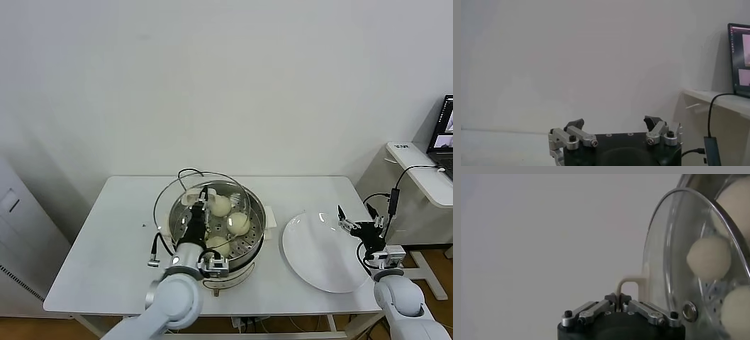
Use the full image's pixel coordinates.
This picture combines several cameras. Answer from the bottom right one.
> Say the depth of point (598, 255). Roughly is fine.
58 centimetres
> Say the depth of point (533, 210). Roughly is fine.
60 centimetres
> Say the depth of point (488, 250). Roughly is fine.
58 centimetres
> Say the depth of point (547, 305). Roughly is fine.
57 centimetres
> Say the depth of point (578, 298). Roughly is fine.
57 centimetres
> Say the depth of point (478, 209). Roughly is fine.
59 centimetres
